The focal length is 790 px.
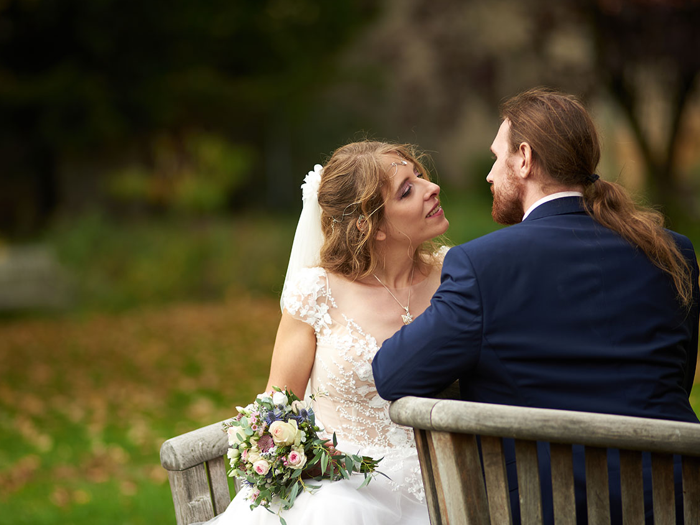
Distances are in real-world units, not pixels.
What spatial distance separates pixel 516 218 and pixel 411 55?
17.3 meters

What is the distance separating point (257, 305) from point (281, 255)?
1.42 metres

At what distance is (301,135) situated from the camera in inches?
929

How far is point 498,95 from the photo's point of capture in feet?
46.8

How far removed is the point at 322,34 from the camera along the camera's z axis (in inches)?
720

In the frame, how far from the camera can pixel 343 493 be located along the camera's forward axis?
94.0 inches

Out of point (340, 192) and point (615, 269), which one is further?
point (340, 192)

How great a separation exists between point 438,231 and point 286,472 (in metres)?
1.09

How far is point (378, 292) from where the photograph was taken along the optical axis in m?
3.05

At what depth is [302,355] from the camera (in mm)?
2902

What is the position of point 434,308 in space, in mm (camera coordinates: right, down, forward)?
(218, 119, 2057)

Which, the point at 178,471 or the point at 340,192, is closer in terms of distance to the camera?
the point at 178,471

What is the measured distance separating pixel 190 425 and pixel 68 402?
1790mm

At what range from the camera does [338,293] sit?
300 cm

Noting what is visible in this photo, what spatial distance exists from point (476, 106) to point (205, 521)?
1464cm

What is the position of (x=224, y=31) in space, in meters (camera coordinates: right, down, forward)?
(-2.65, -4.90, 16.74)

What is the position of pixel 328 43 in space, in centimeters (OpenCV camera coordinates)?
(-51, -512, 1850)

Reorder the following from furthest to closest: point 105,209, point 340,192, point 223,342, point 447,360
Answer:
point 105,209 → point 223,342 → point 340,192 → point 447,360

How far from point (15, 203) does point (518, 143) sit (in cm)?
2030

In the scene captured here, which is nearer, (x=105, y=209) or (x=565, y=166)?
(x=565, y=166)

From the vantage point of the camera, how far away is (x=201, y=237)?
46.0 ft

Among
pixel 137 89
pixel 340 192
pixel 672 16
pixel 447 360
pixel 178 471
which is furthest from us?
pixel 137 89

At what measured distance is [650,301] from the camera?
2102mm
